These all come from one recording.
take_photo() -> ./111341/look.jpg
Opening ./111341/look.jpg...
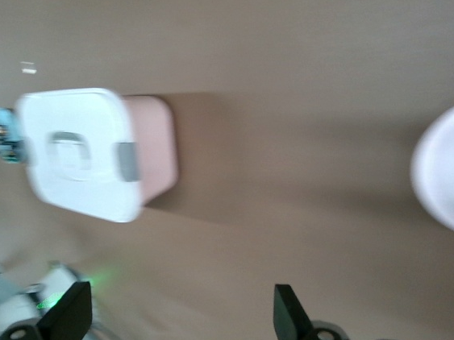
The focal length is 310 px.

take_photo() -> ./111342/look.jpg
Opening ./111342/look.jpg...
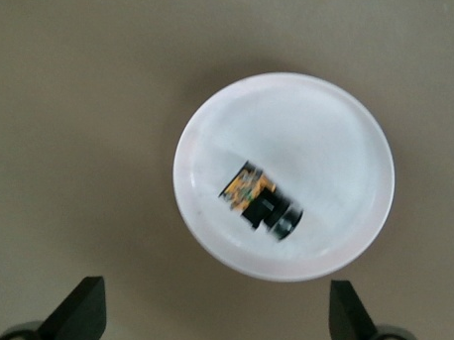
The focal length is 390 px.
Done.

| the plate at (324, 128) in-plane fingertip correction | Right by 7.6 centimeters, then up by 5.9 centimeters |
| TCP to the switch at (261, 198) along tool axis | 14.9 centimeters |
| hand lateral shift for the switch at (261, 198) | Right by 2.5 centimeters |
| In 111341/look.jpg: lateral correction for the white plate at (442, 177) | Right |
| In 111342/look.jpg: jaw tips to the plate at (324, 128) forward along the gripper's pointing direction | 15.8 centimeters |
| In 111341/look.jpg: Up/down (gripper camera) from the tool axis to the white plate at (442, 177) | Up |
